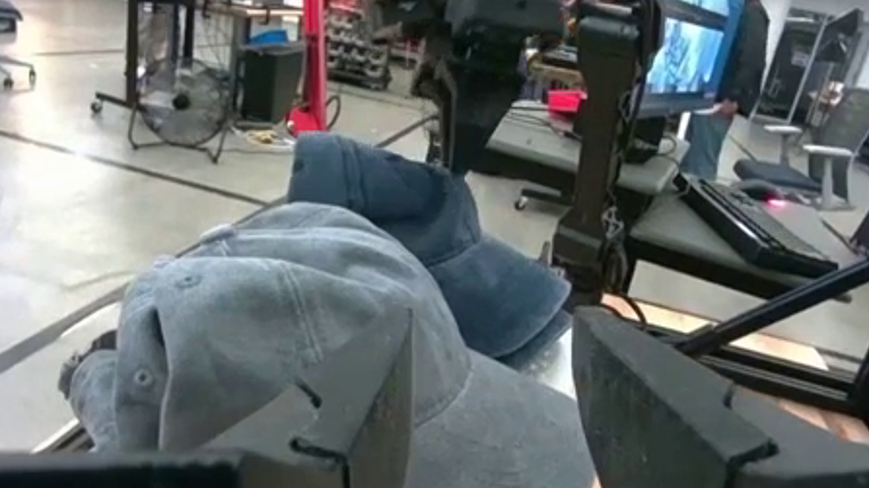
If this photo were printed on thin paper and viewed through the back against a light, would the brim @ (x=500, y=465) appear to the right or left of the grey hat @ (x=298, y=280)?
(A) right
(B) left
(B)
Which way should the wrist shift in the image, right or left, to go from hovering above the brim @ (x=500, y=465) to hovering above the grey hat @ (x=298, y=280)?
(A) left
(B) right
(A)
